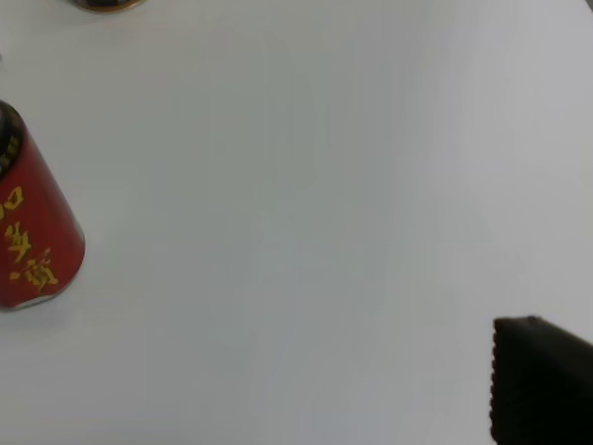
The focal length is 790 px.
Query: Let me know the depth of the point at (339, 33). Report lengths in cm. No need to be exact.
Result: 53cm or so.
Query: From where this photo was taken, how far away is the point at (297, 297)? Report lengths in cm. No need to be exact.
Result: About 41cm.
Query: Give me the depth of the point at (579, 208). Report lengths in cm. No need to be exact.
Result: The depth is 43cm.
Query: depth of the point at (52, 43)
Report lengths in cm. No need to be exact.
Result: Its depth is about 54cm.
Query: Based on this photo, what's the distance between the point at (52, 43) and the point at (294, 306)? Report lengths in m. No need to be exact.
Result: My estimate is 0.27m.
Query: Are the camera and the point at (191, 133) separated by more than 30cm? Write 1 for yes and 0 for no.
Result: 1
